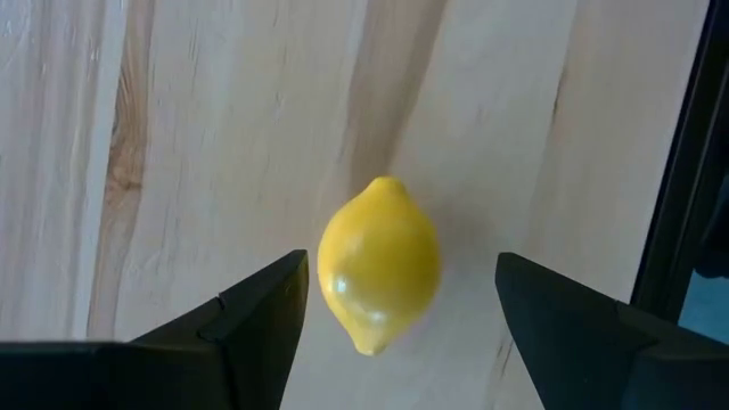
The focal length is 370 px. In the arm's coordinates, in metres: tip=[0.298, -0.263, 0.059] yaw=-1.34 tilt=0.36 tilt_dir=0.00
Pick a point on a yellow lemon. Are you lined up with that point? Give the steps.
Yellow lemon: pixel (379, 264)
Spot straight below the gripper: (397, 268)
Gap right in the image: about -0.006 m
Gap up in the image: about 0.001 m
Image right, in the arm's axes = (cos(yaw), sin(yaw)) = (cos(-1.34), sin(-1.34)) = (0.229, -0.973)
Image up, in the arm's axes = (-sin(yaw), cos(yaw)) = (0.973, 0.229)
Move = gap right * image right + gap up * image up = -0.006 * (0.229, -0.973) + 0.001 * (0.973, 0.229) = (0.000, 0.006) m
New position = tip + move = (0.298, -0.263) + (0.000, 0.006) = (0.298, -0.257) m
Distance to move = sqrt(0.000^2 + 0.006^2) = 0.006 m
Lined up (within 0.02 m)? 0.006 < 0.02, so yes
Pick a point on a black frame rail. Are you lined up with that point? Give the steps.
Black frame rail: pixel (684, 195)
Spot straight below the gripper: (397, 268)
Gap right in the image: about 0.126 m
Gap up in the image: about 0.024 m
Image right, in the arm's axes = (cos(yaw), sin(yaw)) = (cos(-1.34), sin(-1.34)) = (0.229, -0.973)
Image up, in the arm's axes = (-sin(yaw), cos(yaw)) = (0.973, 0.229)
Move = gap right * image right + gap up * image up = 0.126 * (0.229, -0.973) + 0.024 * (0.973, 0.229) = (0.052, -0.117) m
New position = tip + move = (0.298, -0.263) + (0.052, -0.117) = (0.350, -0.380) m
Distance to move = sqrt(0.052^2 + (-0.117)^2) = 0.128 m
Lined up (within 0.02 m)? 0.128 >= 0.02, so no
